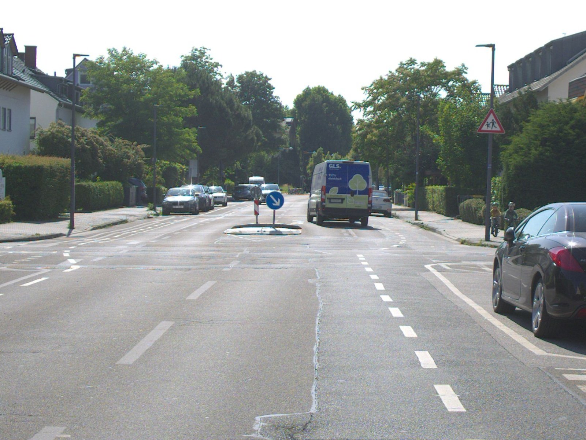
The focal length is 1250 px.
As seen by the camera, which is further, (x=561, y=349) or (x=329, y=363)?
(x=561, y=349)

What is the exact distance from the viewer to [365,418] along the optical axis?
26.4ft

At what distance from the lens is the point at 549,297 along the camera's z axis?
42.4 feet

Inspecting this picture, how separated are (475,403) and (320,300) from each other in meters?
7.38

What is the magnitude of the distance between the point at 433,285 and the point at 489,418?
36.4 ft

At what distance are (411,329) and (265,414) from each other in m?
5.04

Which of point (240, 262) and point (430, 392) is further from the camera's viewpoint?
point (240, 262)

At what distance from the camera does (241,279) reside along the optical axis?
63.9 ft

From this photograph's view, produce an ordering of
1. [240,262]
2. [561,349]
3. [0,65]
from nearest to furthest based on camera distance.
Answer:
[561,349] < [240,262] < [0,65]

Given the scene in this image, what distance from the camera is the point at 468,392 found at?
9109 mm

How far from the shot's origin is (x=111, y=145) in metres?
76.1

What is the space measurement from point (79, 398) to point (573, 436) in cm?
337

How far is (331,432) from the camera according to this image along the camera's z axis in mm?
7645

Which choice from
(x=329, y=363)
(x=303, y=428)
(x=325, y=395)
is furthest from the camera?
(x=329, y=363)

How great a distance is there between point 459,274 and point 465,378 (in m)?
12.3

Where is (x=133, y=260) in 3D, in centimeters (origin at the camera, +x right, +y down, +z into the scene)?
(-309, 78, 2431)

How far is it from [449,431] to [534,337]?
206 inches

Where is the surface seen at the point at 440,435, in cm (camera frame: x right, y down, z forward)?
(90, 130, 763)

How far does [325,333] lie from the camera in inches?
499

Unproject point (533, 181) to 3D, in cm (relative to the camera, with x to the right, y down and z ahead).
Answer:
(858, -136, 4459)

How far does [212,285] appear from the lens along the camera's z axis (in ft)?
60.5

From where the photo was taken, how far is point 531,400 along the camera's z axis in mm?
8837

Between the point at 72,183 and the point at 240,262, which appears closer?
the point at 240,262
